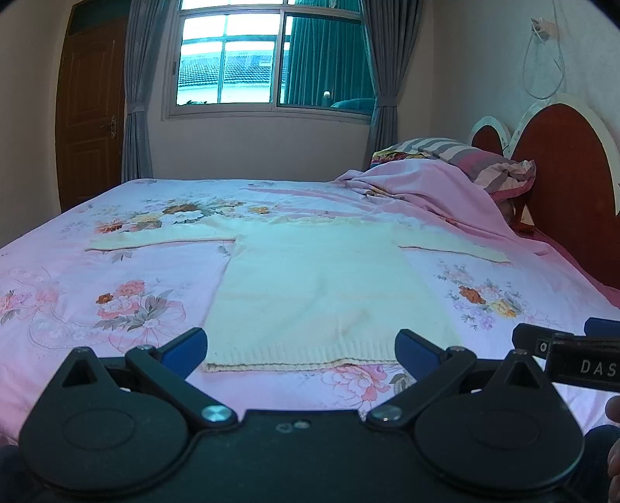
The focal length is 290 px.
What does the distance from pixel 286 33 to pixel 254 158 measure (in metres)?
1.116

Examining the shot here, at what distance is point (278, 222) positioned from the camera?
2.482 ft

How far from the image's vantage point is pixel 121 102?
1654 mm

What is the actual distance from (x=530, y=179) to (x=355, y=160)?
1363mm

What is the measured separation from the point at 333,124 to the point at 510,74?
4.287 feet

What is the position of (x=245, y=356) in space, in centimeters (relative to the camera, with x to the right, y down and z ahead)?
(-6.7, 10.7, 31.4)

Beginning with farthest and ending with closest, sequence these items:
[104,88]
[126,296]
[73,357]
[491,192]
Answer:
1. [104,88]
2. [491,192]
3. [126,296]
4. [73,357]

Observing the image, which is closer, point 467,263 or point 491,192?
point 467,263

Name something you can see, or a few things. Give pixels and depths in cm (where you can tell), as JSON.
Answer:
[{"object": "pink floral bedspread", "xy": [116, 301], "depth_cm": 37.6}, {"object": "window", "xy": [271, 58]}, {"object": "wooden door", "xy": [89, 116], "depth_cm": 166.6}, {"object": "rumpled pink blanket", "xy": [426, 185], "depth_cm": 90.9}, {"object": "red headboard", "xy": [562, 185]}, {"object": "small cream knit sweater", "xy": [321, 286], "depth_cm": 46.8}]

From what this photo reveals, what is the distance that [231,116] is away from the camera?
6.081ft

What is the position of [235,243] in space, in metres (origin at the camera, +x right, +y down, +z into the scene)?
(-0.148, -0.043, 0.608)

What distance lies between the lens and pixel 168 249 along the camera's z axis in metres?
0.566

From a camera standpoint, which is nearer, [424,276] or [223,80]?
[424,276]

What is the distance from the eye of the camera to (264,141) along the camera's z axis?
6.386 ft

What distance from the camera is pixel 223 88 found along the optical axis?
1883 mm

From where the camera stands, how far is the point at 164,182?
1.273 meters

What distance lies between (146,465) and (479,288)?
610 millimetres

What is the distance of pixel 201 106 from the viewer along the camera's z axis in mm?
1835
